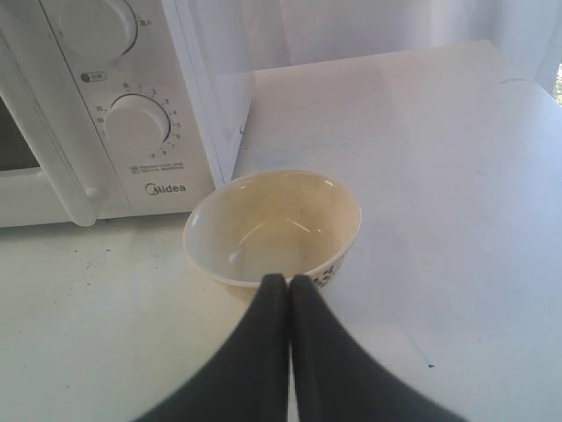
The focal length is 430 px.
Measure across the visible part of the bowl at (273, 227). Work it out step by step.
Real size ≈ 12.6 cm
Edges: (184, 231), (359, 224)
Size in pixels = sqrt((359 - 184)^2 + (231 - 224)^2) = 175 px
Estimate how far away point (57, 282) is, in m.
0.386
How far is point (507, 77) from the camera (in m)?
0.604
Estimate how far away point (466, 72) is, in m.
0.638
